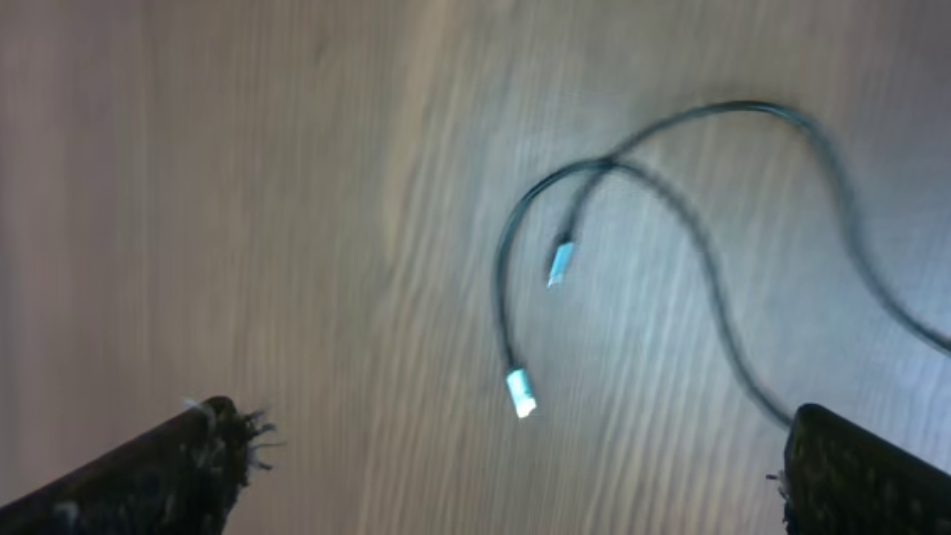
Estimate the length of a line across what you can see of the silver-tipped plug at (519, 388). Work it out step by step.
True span: about 3.2 cm
Edge pixels: (513, 370), (528, 415)
Span in pixels = sqrt((528 - 513)^2 + (415 - 370)^2) = 47 px
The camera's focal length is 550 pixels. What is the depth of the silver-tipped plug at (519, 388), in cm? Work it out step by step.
Depth = focal length * true span / span in pixels = 550 * 3.2 / 47 = 37.4 cm
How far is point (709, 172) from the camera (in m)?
0.299
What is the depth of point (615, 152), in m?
0.311
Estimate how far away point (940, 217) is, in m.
0.272
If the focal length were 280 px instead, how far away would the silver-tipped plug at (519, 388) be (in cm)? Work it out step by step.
Depth = focal length * true span / span in pixels = 280 * 3.2 / 47 = 19.1 cm
